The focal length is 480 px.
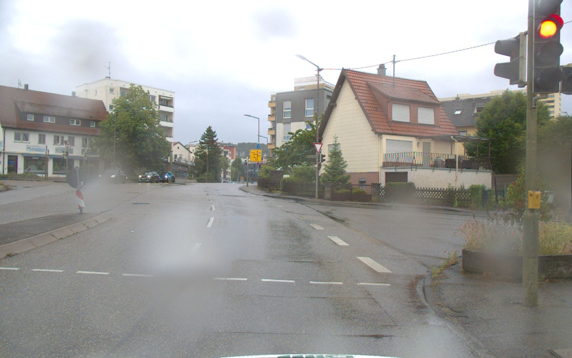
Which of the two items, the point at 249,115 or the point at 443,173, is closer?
the point at 443,173

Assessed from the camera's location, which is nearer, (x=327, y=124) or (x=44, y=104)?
(x=327, y=124)

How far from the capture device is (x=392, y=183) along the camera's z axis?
2910 centimetres

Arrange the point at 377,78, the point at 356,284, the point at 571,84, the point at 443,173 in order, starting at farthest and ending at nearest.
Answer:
the point at 377,78 > the point at 443,173 > the point at 356,284 > the point at 571,84

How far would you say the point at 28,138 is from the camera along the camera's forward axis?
239ft

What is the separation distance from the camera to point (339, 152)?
106 ft

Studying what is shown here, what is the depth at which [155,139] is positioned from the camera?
2880 inches

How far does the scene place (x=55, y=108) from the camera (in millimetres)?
74834

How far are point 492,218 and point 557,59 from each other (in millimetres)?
3759

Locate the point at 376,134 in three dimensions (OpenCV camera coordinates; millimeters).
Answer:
(5904, -2686, 33013)

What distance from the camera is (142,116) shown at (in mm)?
71689

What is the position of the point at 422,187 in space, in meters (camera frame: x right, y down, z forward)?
(7.41, 0.63, 27.07)

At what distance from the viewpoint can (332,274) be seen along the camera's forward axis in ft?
25.3

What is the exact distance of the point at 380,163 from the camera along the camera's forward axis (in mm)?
32856

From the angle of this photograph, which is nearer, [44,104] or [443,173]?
[443,173]

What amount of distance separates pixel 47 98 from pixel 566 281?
81992 millimetres

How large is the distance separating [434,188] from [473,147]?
41.7ft

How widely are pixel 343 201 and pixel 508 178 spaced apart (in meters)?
19.8

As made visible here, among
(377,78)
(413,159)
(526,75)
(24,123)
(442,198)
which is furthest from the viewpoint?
(24,123)

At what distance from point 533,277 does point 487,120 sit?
38.0 m

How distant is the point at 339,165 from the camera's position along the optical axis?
1271 inches

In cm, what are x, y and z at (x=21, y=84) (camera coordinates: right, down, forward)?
(-4126, -1329, 7369)

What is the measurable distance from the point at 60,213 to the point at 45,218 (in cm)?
43
